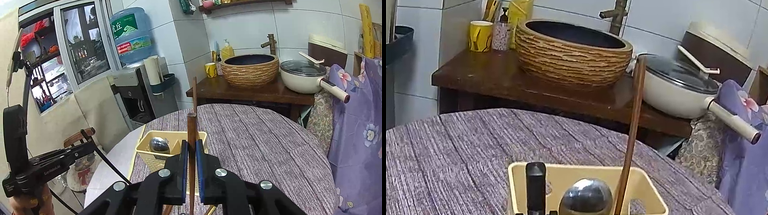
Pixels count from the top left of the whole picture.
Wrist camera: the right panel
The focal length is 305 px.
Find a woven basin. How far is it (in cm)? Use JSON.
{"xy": [575, 53], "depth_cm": 79.7}
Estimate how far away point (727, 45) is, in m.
0.907
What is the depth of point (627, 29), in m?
1.139
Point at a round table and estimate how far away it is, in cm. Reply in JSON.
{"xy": [446, 186], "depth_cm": 45.4}
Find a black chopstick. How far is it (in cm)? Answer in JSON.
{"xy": [535, 186], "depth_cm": 12.4}
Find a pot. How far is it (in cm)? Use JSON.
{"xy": [678, 92], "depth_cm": 77.6}
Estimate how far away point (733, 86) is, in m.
0.813
